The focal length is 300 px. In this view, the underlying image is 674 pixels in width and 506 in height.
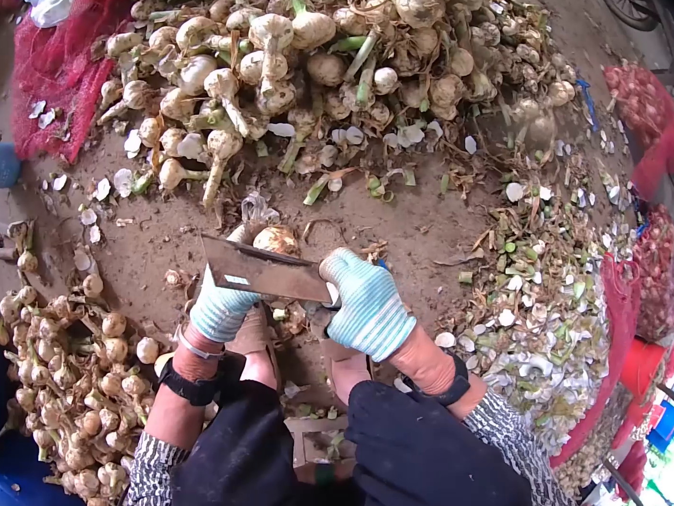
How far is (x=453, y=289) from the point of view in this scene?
53.9 centimetres

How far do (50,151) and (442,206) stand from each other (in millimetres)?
739

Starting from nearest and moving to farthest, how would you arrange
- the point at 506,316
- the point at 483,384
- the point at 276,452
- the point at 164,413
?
the point at 276,452 → the point at 164,413 → the point at 483,384 → the point at 506,316

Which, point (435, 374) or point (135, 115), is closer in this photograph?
point (435, 374)

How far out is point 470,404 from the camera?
0.269 metres

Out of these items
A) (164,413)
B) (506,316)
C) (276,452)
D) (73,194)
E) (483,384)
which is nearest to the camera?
(276,452)

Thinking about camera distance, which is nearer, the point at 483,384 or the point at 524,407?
the point at 483,384

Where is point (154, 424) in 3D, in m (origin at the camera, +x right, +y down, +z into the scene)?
(-0.193, 0.184, 0.231)

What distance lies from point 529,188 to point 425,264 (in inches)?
10.45

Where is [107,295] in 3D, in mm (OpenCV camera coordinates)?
(-423, 73, 419)

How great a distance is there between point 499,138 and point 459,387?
0.468 metres

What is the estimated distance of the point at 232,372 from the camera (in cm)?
31.8

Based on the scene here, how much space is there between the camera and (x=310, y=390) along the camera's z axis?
52.6cm

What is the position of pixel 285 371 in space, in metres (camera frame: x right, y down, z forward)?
(-0.092, 0.218, 0.509)

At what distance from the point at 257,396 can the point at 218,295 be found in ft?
0.506

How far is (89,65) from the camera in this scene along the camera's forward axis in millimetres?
310

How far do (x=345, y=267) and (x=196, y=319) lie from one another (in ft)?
0.506

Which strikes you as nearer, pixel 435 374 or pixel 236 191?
pixel 435 374

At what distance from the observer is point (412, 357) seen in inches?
10.67

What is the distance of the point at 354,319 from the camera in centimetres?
26.5

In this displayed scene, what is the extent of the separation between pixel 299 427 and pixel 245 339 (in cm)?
25.0

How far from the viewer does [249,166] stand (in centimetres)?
43.1

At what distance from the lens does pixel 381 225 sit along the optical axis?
0.486 metres
